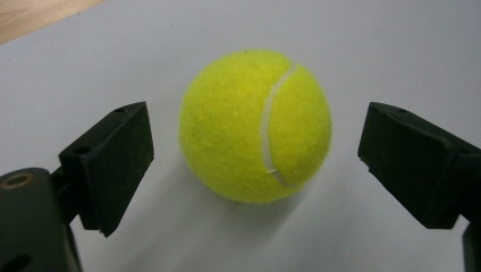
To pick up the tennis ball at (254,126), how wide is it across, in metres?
roughly 0.057 metres
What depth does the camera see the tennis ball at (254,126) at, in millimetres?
Roughly 79 millimetres.
